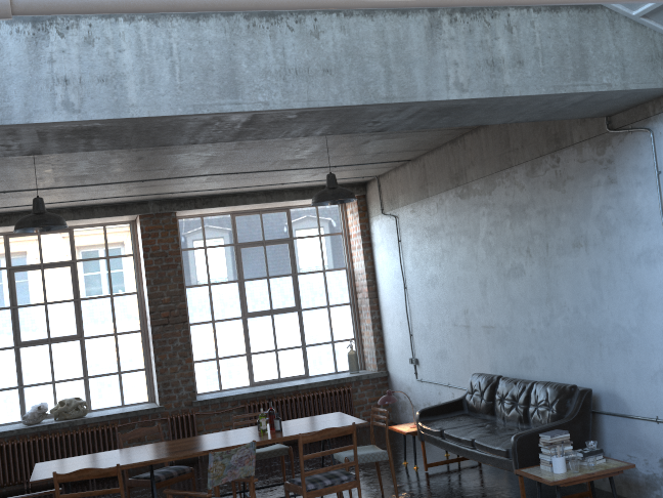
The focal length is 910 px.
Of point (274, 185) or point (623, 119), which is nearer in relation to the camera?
point (623, 119)

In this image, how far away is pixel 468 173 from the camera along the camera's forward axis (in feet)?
35.6

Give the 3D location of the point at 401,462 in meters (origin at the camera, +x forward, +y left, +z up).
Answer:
(11.28, -0.87, -2.64)

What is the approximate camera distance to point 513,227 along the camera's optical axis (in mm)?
9860

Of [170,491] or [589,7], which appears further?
[170,491]

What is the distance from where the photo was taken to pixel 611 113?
25.1 ft

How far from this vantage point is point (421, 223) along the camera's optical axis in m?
12.5

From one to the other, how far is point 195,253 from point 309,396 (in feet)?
9.69

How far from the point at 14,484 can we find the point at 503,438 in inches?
297

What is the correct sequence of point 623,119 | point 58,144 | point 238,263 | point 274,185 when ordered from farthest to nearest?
point 238,263 → point 274,185 → point 623,119 → point 58,144

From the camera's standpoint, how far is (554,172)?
350 inches

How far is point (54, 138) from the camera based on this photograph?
607 cm

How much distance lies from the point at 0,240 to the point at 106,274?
163 centimetres

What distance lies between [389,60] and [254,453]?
12.2 feet

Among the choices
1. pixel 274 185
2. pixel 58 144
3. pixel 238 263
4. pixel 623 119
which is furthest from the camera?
pixel 238 263

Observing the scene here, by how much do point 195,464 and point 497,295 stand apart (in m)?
5.36

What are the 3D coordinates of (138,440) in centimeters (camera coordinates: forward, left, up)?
(1364, 283, -281)

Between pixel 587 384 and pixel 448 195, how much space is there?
3.58 meters

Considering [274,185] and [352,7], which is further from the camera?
[274,185]

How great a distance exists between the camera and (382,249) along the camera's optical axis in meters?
14.3

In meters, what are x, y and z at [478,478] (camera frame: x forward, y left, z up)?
(9.86, -1.60, -2.49)

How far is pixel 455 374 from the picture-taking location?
39.0 feet

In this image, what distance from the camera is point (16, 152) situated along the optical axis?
251 inches
